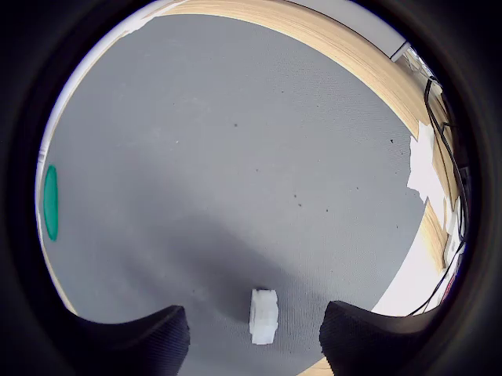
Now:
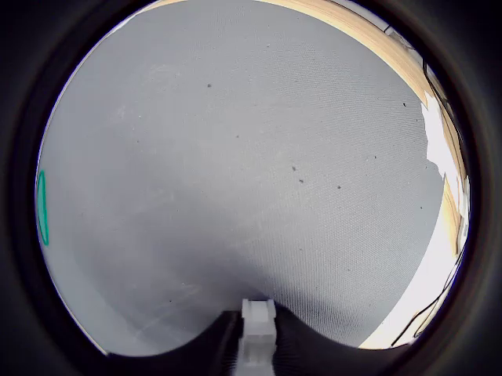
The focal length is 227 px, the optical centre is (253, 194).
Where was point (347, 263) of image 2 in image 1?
[332, 266]
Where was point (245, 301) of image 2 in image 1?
[254, 290]
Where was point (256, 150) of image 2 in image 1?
[270, 180]
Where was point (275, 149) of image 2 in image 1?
[284, 180]
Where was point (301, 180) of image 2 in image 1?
[300, 204]
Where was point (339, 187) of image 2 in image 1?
[327, 210]
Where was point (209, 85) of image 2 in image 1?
[235, 125]
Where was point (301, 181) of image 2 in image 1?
[300, 205]
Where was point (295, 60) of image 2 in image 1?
[305, 103]
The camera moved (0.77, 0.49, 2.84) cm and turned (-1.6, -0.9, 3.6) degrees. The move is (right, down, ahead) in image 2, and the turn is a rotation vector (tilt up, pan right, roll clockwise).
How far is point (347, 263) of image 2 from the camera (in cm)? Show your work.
Match in image 1: (332, 266)
Lens distortion: too large to triangulate
Depth by eye ~ 7.5 cm
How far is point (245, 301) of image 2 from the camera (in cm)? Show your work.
Match in image 1: (254, 290)
Lens distortion: too large to triangulate
Depth by eye ~ 7.4 cm
